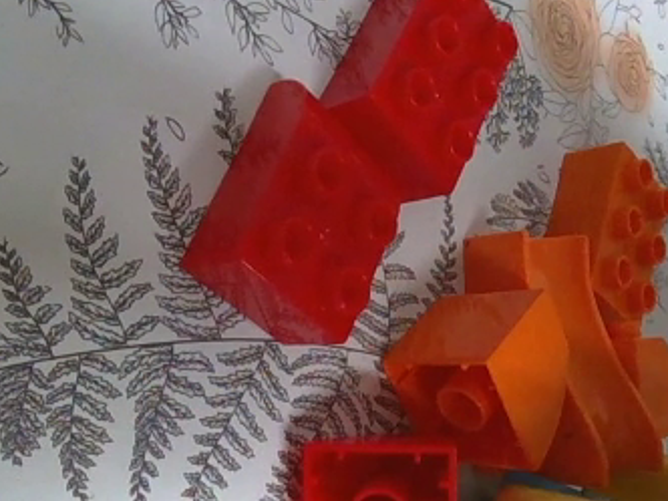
**Does a 2.3cm opening suffice to grasp the orange sloped brick at (479, 369) across its width?**
No.

**Let me know the depth of the orange sloped brick at (479, 369). Tell me briefly.**
17.8cm.

